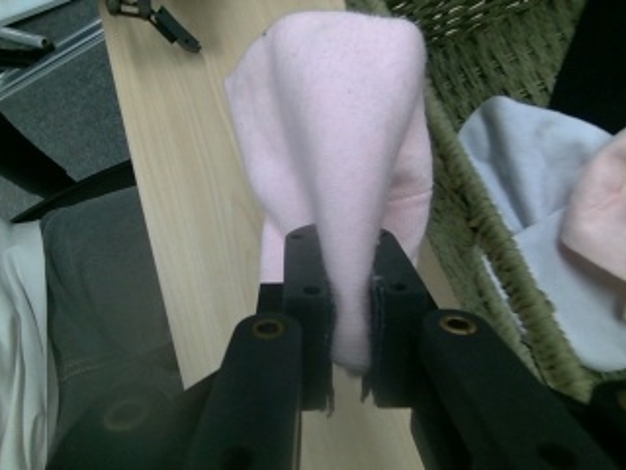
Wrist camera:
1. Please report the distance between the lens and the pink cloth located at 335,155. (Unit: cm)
The pink cloth located at 335,155 is at a depth of 9.1 cm.
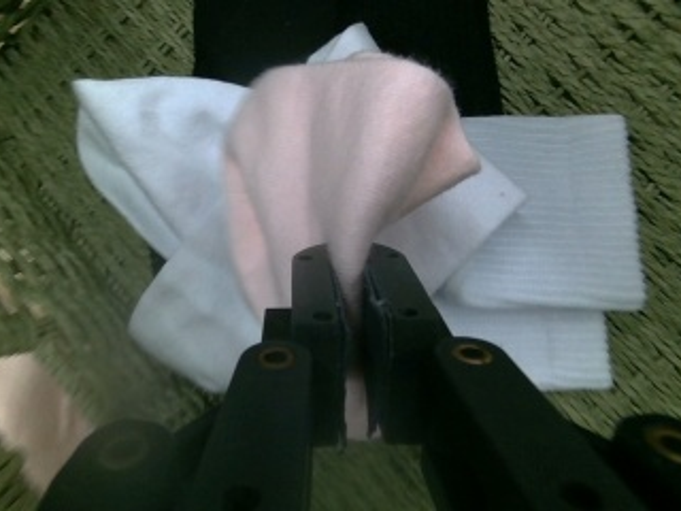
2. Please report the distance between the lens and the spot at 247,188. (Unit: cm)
The spot at 247,188 is at a depth of 15.0 cm.
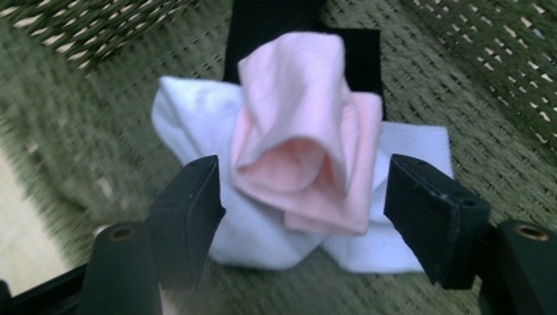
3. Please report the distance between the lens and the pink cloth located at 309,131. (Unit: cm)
The pink cloth located at 309,131 is at a depth of 12.9 cm.
